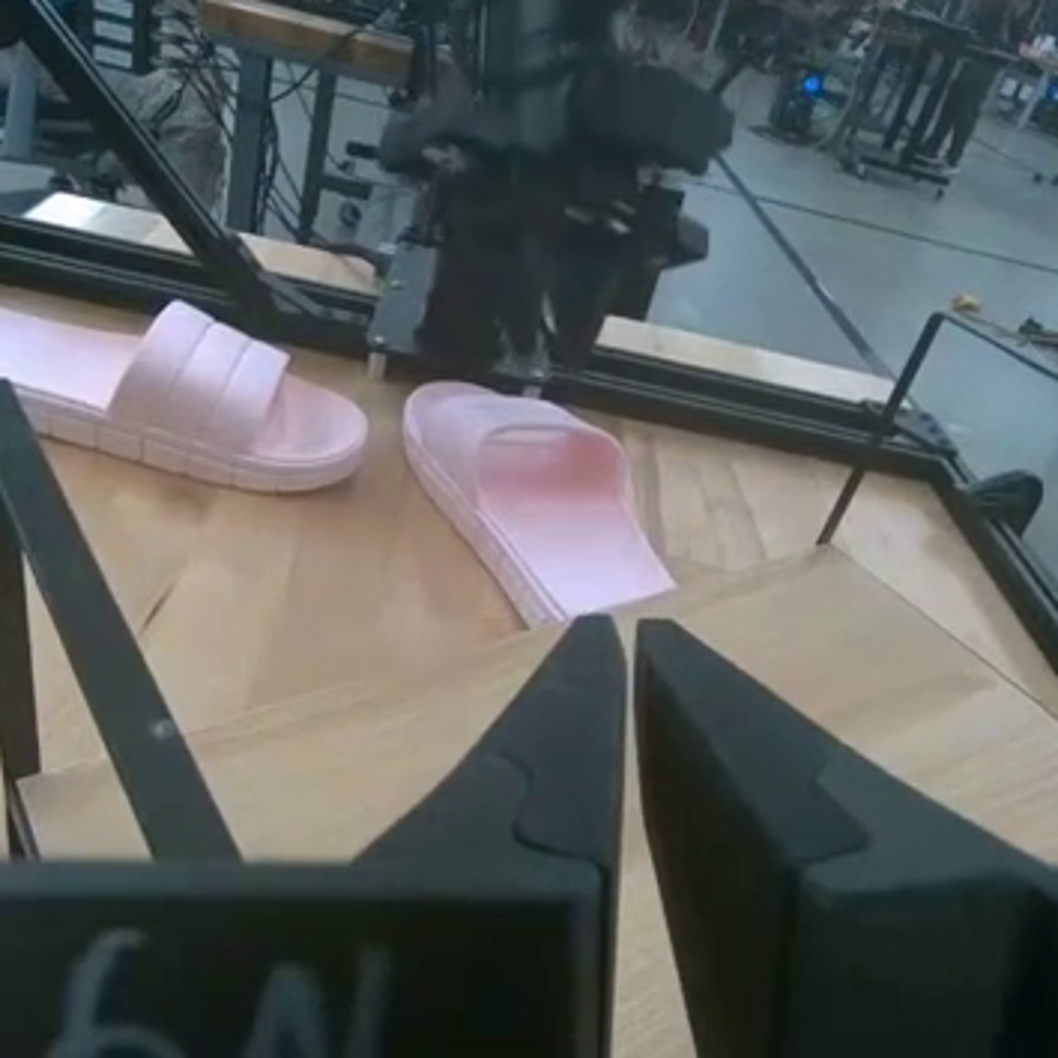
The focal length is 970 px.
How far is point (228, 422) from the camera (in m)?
0.487
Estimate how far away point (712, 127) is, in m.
0.446
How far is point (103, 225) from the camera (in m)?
0.699
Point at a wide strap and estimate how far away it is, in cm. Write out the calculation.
Location: (201, 381)
Edge pixels: (139, 355), (268, 417)
Size in pixels = √((268 − 139)² + (417 − 355)²) = 143 px
Actual size ≈ 6.9 cm
Depth = focal length × actual size / size in pixels = 970 × 6.9 / 143 = 46.8 cm
